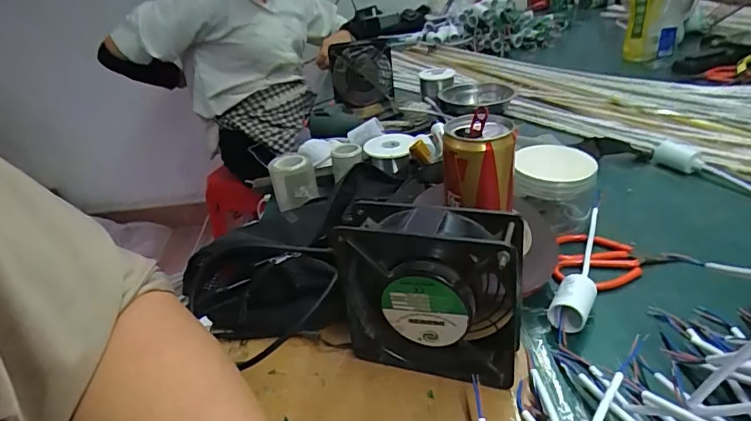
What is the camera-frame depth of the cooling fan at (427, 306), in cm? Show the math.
Opposite edges: (334, 260), (522, 258)
Actual size parallel to the image plane ~ 13.3 cm
Apparent size = sqrt((522 - 334)**2 + (260 - 258)**2) = 188 px
Focal length ~ 470 px
Depth = focal length * actual size / apparent size = 470 * 13.3 / 188 = 33.2 cm
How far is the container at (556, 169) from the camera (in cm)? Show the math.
Opposite edges: (514, 170), (598, 170)
Actual size parallel to the image plane ~ 8.5 cm
Apparent size = 598 - 514 = 84 px
Depth = focal length * actual size / apparent size = 470 * 8.5 / 84 = 47.6 cm
